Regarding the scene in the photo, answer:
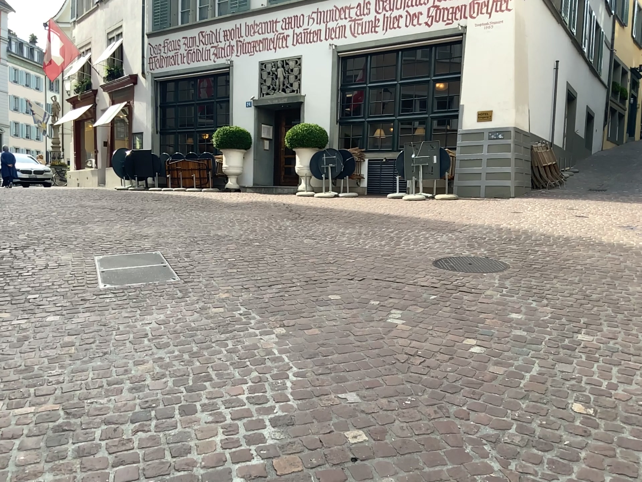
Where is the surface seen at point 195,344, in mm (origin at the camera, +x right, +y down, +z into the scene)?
(-744, 635, 3309)

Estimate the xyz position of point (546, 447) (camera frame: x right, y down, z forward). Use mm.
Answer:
(960, 854, 2223)

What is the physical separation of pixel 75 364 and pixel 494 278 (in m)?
3.48

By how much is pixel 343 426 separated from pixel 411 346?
1.03 meters

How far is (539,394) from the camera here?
2672 mm

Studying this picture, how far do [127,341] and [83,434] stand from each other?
42.5 inches

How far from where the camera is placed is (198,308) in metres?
4.02

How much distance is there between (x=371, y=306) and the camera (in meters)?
4.08

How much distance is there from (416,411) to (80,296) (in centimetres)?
301

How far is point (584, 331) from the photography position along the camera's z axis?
3.48 m

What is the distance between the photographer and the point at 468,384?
2.80 m

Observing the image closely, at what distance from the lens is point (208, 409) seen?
252cm

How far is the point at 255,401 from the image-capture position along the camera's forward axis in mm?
2600

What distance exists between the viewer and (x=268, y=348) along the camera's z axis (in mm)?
3244

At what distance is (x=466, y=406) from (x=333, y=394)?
646mm

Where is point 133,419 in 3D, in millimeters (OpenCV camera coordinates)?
(-830, 808, 2428)

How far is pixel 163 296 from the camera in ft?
14.3
